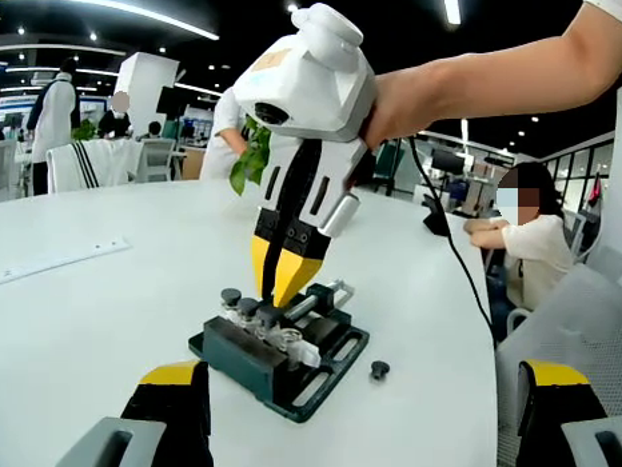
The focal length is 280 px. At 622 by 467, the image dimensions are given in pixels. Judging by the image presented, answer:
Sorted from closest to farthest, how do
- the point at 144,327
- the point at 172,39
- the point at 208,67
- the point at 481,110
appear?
1. the point at 481,110
2. the point at 144,327
3. the point at 172,39
4. the point at 208,67

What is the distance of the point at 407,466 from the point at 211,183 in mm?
1213

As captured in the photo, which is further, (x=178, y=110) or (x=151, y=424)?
(x=178, y=110)

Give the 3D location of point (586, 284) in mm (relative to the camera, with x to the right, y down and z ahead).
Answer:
(307, 56, 201)

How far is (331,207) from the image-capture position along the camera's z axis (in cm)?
19.1

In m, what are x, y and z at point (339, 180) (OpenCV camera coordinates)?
(0.019, -0.036, 0.190)

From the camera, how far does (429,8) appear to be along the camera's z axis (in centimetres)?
218.5

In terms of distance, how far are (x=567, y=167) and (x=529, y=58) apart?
5.636 meters

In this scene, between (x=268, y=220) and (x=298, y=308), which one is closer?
(x=268, y=220)

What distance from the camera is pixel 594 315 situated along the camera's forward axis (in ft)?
0.557

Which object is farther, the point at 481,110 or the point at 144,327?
the point at 144,327

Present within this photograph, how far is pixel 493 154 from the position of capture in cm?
487.7

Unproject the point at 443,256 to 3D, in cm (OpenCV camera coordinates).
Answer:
(35.4, 6.1, 69.8)

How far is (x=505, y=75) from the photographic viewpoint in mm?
170

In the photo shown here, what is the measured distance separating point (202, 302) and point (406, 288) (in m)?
0.331

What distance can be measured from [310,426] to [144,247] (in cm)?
41.4

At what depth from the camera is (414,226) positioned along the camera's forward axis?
1.037m

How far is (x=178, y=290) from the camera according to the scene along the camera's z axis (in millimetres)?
342

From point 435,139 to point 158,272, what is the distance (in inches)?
234.03

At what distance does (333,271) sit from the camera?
492 millimetres

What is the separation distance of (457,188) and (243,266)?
5.077 metres

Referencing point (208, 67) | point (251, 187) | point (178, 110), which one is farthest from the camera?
point (208, 67)

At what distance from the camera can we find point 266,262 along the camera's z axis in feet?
0.715
